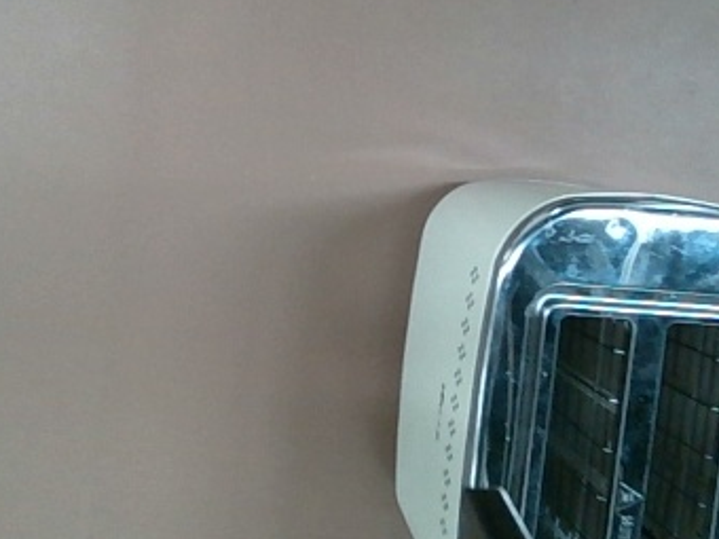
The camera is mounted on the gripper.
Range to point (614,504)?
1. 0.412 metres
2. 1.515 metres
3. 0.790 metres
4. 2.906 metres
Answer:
1
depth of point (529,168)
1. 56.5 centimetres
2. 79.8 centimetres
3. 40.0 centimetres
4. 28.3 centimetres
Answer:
1
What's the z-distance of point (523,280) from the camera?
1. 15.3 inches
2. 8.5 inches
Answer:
1
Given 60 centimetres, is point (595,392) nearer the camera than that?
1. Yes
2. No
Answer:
1
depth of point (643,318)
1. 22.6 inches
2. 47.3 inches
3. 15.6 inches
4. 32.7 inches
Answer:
3
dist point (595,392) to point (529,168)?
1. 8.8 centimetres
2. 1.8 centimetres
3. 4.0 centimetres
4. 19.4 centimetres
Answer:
4
